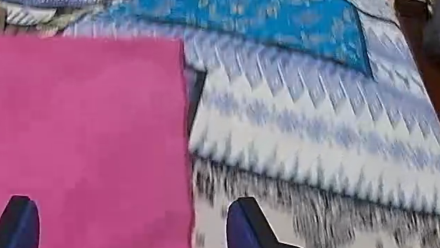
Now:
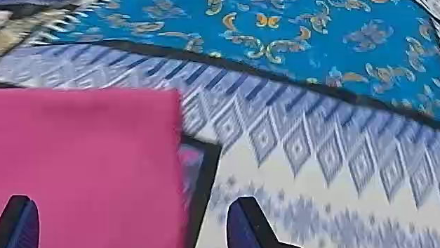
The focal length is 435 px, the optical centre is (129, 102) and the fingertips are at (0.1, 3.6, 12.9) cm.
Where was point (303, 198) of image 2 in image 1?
[257, 101]
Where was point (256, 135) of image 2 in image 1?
[228, 66]
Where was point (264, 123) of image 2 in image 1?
[233, 60]
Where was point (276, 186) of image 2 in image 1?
[241, 93]
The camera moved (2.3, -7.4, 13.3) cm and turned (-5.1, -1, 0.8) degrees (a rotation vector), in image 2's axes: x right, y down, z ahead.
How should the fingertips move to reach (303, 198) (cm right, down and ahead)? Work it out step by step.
In image 1: (257, 101)
Lens distortion: large, but it has little effect on this depth
With the camera's turn undone = (257, 101) rotated by (5.1, 1, -0.8) degrees = (266, 60)
Disparity in y = 60 − 198 = -138 px
Pixels from centre = 60 − 102 = -42 px
Depth = (focal length × move down − pixels from centre × move ahead) ÷ disparity = (435 × (-7.4) − (-42) × 13.3) ÷ (-138) = (-3219 − (-558.6)) ÷ (-138) = -2660.4 ÷ (-138) = 19.3 cm
Right of the camera ≈ 8.3 cm
Down from the camera ≈ 4.6 cm
From the fingertips = (right, down, depth) − fingertips = (8.3, 4.6, 19.3) − (0.1, 3.6, 12.9) = (8.2, 1.0, 6.4) cm
Is that point where the fingertips would close? no
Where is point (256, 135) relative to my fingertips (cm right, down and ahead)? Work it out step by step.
In image 1: (228, 66)
Lens distortion: small
With the camera's turn undone = (228, 66) rotated by (5.1, 1, -0.8) degrees = (236, 25)
Disparity in y = 25 − 135 = -110 px
Pixels from centre = 25 − 102 = -77 px
Depth = (focal length × move down − pixels from centre × move ahead) ÷ disparity = (435 × (-7.4) − (-77) × 13.3) ÷ (-110) = (-3219 − (-1024.1)) ÷ (-110) = -2194.9 ÷ (-110) = 20.0 cm
Right of the camera ≈ 6.0 cm
Down from the camera ≈ 1.5 cm
From the fingertips = (right, down, depth) − fingertips = (6.0, 1.5, 20.0) − (0.1, 3.6, 12.9) = (5.9, -2.1, 7.1) cm
Is that point where the fingertips would close? no
